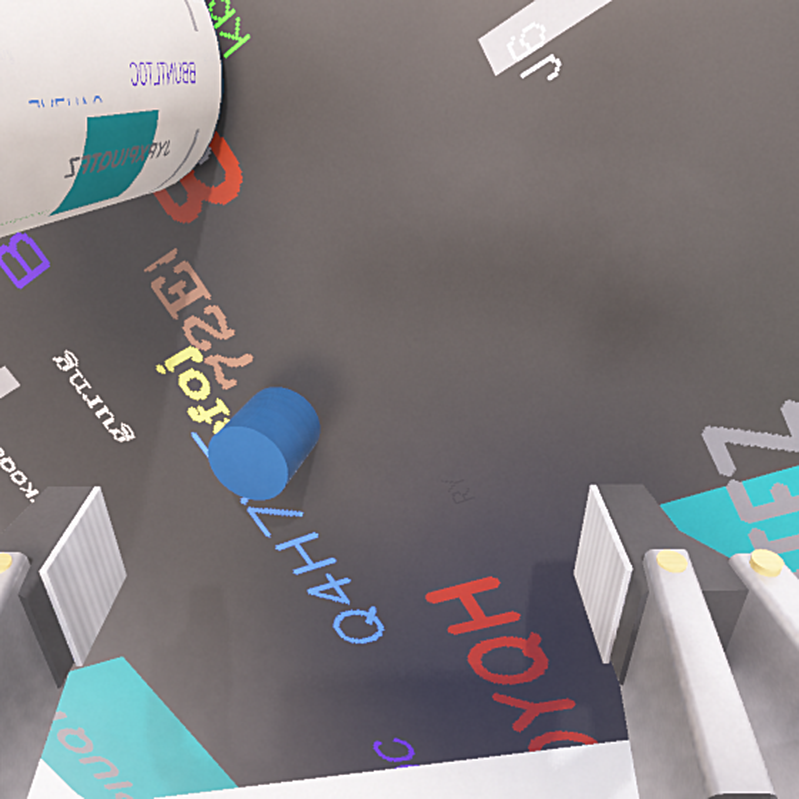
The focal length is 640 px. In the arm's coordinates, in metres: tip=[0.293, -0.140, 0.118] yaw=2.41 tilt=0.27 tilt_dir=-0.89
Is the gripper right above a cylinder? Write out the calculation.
Cylinder: pixel (264, 444)
Where the gripper would land: (425, 383)
Error right in the image ≈ -0.041 m
Error up in the image ≈ -0.013 m
Image right, in the arm's axes = (cos(yaw), sin(yaw)) = (cos(2.41), sin(2.41)) = (-0.744, 0.668)
Image up, in the arm's axes = (-sin(yaw), cos(yaw)) = (-0.668, -0.744)
Move = error right · image right + error up · image up = -0.041 · (-0.744, 0.668) + (-0.013) · (-0.668, -0.744) = (0.039, -0.018) m
Target = tip + move = (0.293, -0.140) + (0.039, -0.018) = (0.332, -0.158) m
Distance to move = √(0.039² + (-0.018)²) = 0.043 m
Lined up (within 0.02 m)? 0.043 ≥ 0.02, so no
